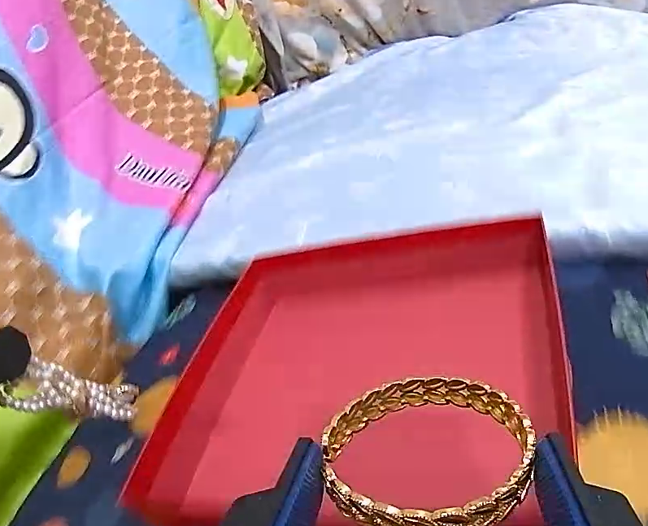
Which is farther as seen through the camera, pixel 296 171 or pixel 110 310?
pixel 296 171

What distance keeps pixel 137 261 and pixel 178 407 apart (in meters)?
0.245

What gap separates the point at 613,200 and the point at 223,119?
63.6cm

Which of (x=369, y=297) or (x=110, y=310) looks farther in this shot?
(x=110, y=310)

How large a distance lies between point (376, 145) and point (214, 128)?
11.02 inches

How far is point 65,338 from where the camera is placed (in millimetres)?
458

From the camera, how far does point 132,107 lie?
68.6cm

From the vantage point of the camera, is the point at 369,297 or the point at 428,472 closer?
the point at 428,472

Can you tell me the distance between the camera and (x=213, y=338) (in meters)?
0.362

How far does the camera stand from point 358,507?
11.3 centimetres

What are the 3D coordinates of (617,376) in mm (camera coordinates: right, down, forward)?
(171, 64, 254)

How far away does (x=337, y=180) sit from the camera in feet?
1.790

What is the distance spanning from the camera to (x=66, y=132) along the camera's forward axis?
59.8 cm

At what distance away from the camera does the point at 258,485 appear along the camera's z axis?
0.285 meters

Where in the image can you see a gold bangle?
[428,462]

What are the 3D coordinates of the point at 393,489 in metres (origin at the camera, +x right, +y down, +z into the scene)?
(0.034, 0.121, 0.250)

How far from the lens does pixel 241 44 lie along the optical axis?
0.960 m

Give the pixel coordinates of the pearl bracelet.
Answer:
(74, 397)

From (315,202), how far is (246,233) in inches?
3.02

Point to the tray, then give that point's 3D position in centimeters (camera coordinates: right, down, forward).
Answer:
(346, 341), at (1.7, 5.8, 37.3)
